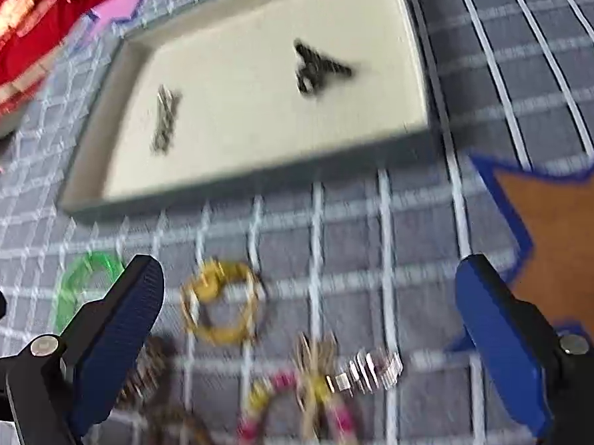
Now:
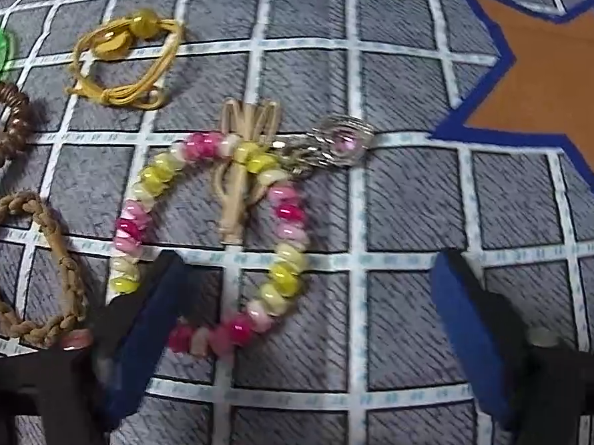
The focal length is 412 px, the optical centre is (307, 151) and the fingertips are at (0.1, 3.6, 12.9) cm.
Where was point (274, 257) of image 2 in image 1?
out of view
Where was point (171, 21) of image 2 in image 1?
[248, 266]
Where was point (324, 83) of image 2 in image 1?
[367, 316]
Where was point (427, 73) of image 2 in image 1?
[449, 293]
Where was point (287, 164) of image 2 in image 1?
[343, 392]
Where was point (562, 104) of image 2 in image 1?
[578, 288]
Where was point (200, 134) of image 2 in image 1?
[282, 372]
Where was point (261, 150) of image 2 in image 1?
[324, 381]
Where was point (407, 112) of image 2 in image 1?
[430, 333]
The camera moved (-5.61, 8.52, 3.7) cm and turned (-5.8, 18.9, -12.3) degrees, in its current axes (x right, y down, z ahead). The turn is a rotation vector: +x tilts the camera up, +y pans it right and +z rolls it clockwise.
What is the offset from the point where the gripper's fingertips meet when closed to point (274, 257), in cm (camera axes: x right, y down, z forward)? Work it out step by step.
Match in image 1: out of view, so can't triangulate
Depth by eye ~ 12.4 cm
Right of the camera = (x - centre x) * depth / focal length = (274 - 307) * 12.4 / 412 = -1.0 cm
Down from the camera = (y - centre y) * depth / focal length = (257 - 151) * 12.4 / 412 = 3.2 cm
From the fingertips = (right, down, depth) - fingertips = (-1.0, 3.2, 12.4) - (0.1, 3.6, 12.9) = (-1.1, -0.4, -0.5) cm
Would closing now pinch that exact spot? yes
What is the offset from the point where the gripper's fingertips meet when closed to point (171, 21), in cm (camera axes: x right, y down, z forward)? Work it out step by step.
Match in image 1: (248, 266)
Lens distortion: too large to triangulate
Depth by eye ~ 16.5 cm
Right of the camera ~ -5.9 cm
Down from the camera ~ -5.7 cm
From the fingertips = (right, down, depth) - fingertips = (-5.9, -5.7, 16.5) - (0.1, 3.6, 12.9) = (-6.0, -9.3, 3.6) cm
Would closing now pinch that exact spot? no
